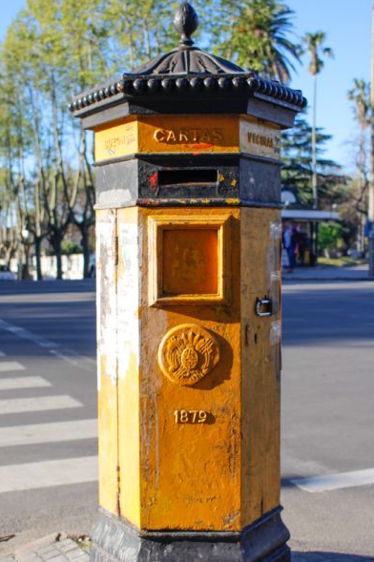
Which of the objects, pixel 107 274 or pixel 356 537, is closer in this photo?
pixel 107 274

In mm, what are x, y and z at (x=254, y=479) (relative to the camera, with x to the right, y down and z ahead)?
(316, 931, 3771)

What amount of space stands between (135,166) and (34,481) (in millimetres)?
3338

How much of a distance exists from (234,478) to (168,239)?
1.13 m

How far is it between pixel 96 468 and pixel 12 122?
46.4 m

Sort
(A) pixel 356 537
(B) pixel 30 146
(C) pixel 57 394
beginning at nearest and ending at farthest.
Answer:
(A) pixel 356 537 < (C) pixel 57 394 < (B) pixel 30 146

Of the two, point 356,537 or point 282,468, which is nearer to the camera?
point 356,537

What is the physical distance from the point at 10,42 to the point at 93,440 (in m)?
38.0

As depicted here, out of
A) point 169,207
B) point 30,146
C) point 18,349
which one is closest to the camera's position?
point 169,207

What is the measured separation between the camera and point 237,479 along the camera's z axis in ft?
12.0

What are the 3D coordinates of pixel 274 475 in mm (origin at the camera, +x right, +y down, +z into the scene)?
(432, 963, 3976)

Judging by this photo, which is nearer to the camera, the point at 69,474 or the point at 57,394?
the point at 69,474

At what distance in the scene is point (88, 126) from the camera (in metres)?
4.10

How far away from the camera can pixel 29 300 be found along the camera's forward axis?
2328cm

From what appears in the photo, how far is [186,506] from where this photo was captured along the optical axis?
3659mm

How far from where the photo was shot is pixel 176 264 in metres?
3.63

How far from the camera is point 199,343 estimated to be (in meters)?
3.62

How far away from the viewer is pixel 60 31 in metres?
37.1

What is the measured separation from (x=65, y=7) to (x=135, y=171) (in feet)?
112

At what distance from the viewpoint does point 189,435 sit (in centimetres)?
365

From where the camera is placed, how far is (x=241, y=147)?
145 inches

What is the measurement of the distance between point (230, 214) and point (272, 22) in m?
50.8

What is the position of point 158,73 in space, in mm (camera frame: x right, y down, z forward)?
(-127, -933, 3651)
